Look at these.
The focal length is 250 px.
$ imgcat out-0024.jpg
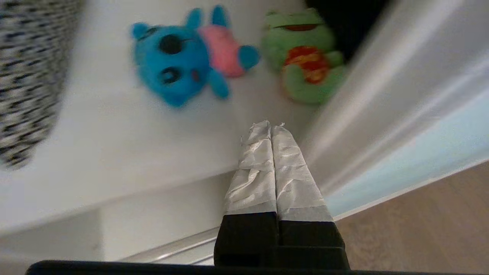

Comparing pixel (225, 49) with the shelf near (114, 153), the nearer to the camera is the shelf near (114, 153).
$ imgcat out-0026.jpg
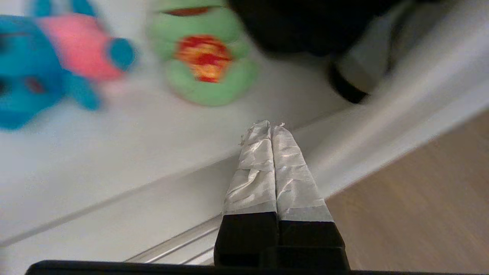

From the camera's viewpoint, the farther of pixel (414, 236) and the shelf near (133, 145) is pixel (414, 236).
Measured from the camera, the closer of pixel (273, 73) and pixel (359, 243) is pixel (273, 73).
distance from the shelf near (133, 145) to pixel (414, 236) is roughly 102 centimeters
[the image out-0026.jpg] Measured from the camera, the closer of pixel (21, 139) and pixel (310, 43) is pixel (21, 139).
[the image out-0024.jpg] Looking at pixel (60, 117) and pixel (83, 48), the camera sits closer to pixel (60, 117).
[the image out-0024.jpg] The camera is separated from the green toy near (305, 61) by 41 centimeters.
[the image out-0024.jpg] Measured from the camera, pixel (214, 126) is 38 centimeters away.
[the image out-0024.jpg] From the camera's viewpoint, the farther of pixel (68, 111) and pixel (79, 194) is pixel (68, 111).
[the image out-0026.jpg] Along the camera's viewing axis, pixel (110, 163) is 29 centimeters out.
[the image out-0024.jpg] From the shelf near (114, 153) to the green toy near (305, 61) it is 32 centimeters.
